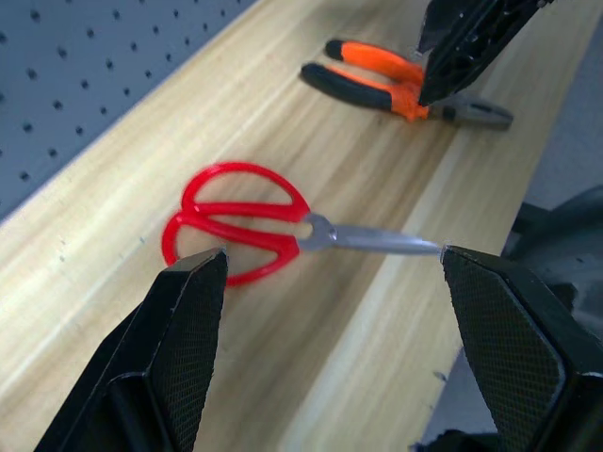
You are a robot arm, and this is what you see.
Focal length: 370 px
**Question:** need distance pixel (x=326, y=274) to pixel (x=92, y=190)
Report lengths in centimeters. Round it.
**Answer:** 18 centimeters

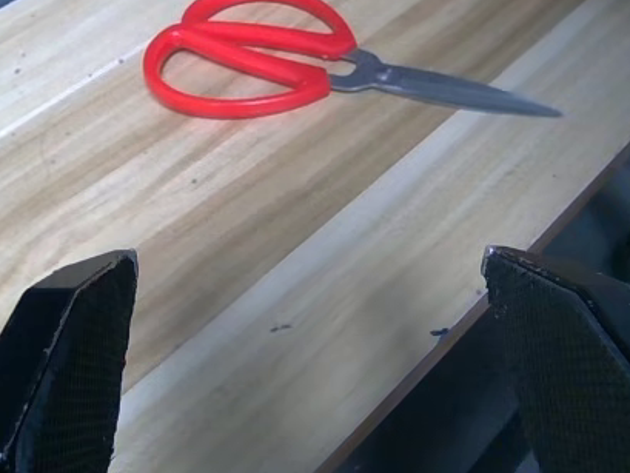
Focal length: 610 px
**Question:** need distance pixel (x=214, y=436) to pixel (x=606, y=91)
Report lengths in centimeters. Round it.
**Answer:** 19 centimeters

